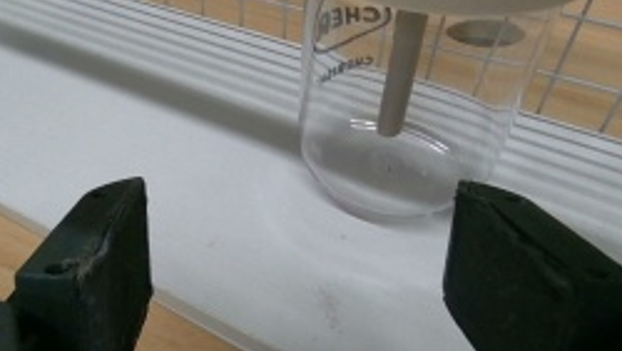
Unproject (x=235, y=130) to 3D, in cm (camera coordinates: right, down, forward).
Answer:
(-3.3, -1.9, 22.8)

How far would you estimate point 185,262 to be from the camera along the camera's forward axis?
0.179m

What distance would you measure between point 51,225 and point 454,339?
0.142 metres

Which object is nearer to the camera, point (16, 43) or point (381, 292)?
point (381, 292)

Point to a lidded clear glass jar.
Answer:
[406,115]

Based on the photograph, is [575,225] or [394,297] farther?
[575,225]

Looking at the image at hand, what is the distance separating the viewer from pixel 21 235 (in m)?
0.203

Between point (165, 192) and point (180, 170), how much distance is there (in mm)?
13

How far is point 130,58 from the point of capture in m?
0.264

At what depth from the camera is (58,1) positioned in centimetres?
30.6

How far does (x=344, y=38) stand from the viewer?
15.3 centimetres

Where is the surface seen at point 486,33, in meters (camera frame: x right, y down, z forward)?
(0.043, -0.035, 0.141)

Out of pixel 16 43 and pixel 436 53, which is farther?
pixel 16 43

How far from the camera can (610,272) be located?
0.242 ft

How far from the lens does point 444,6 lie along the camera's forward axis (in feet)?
0.428

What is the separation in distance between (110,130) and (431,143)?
5.36 inches

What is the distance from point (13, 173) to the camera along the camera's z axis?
20.5 centimetres

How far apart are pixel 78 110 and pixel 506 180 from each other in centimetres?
18.2
